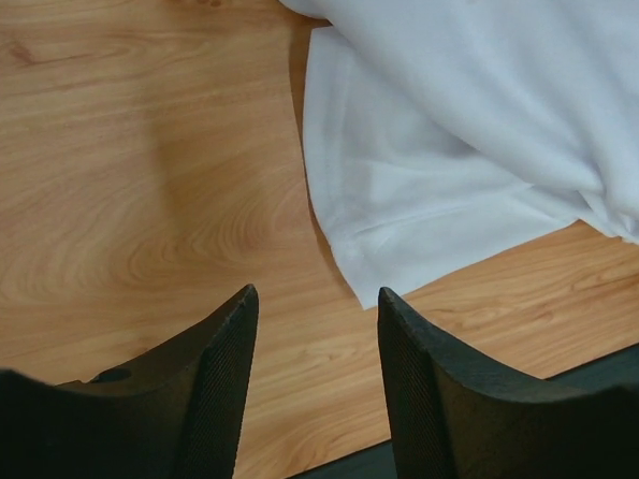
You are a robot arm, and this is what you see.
Depth estimate for pixel (x=433, y=3), please. [centimetres]
Answer:
16.6 cm
Depth estimate for pixel (x=553, y=155), please. [centimetres]
Answer:
18.3 cm
Depth estimate for pixel (x=405, y=105), please. [centimetres]
Answer:
19.7 cm
Depth estimate for pixel (x=382, y=52), please. [centimetres]
Answer:
16.9 cm
Depth estimate for pixel (x=387, y=368), please. [centimetres]
Answer:
12.3 cm
Depth estimate for pixel (x=241, y=395), please. [centimetres]
Answer:
11.5 cm
Give me the range from the camera to pixel (x=13, y=337). [centimetres]
Answer:
18.7 cm
Tell me how far it is between pixel (x=241, y=395) and pixel (x=433, y=3). [centimetres]
Answer:
16.1 cm
